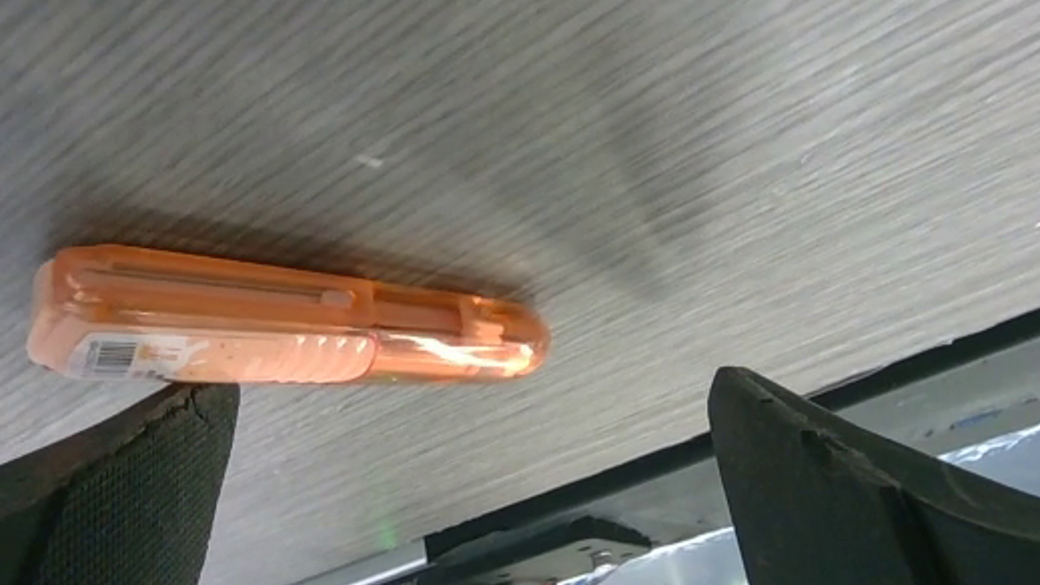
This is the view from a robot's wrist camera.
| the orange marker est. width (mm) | 18 |
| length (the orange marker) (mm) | 85 |
